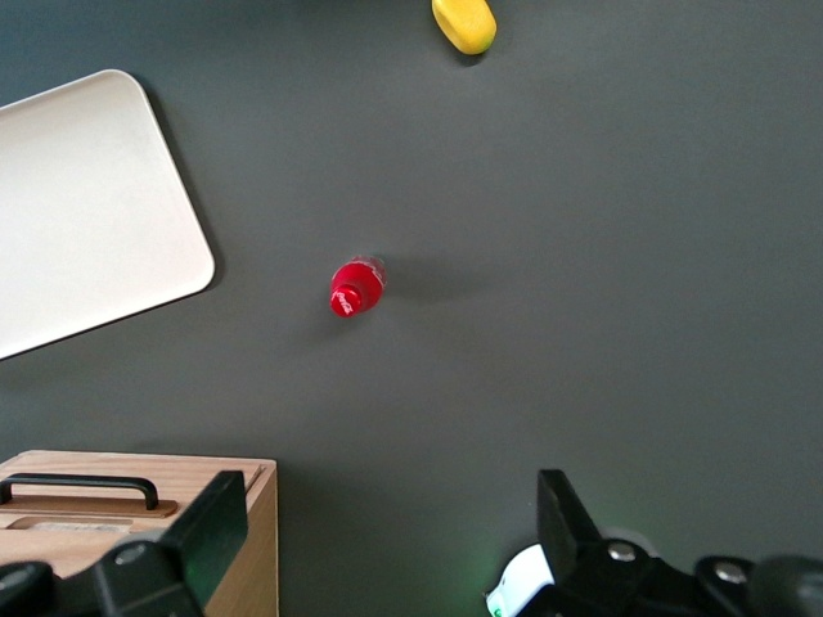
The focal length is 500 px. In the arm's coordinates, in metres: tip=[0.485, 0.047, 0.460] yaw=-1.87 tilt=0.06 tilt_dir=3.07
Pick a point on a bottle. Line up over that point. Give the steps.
Bottle: pixel (358, 283)
Where the gripper would land: (405, 283)
Offset right in the image: about -0.044 m
Offset up in the image: about 0.018 m
Image right, in the arm's axes = (cos(yaw), sin(yaw)) = (cos(-1.87), sin(-1.87)) = (-0.295, -0.956)
Image up, in the arm's axes = (-sin(yaw), cos(yaw)) = (0.956, -0.295)
Move = offset right * image right + offset up * image up = -0.044 * (-0.295, -0.956) + 0.018 * (0.956, -0.295) = (0.030, 0.037) m
Goal = tip + move = (0.485, 0.047) + (0.030, 0.037) = (0.515, 0.084) m
Distance to move = sqrt(0.030^2 + 0.037^2) = 0.048 m
Lined up before the move (within 0.02 m)? 0.048 >= 0.02, so no
